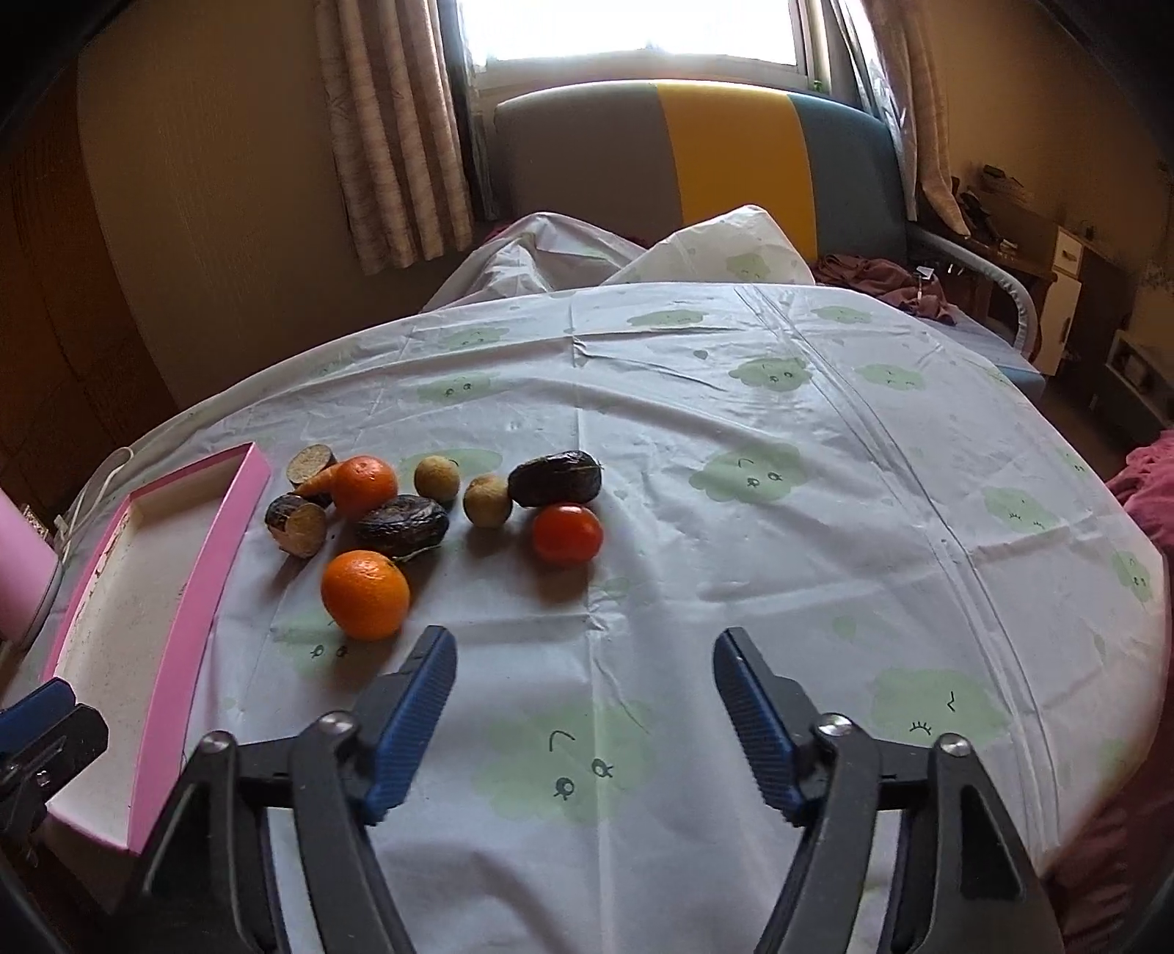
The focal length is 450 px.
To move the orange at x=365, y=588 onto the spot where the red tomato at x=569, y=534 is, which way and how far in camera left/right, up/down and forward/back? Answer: 8.1 centimetres to the right, 2.1 centimetres up, 2.6 centimetres forward
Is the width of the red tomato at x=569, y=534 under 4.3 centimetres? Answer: Yes
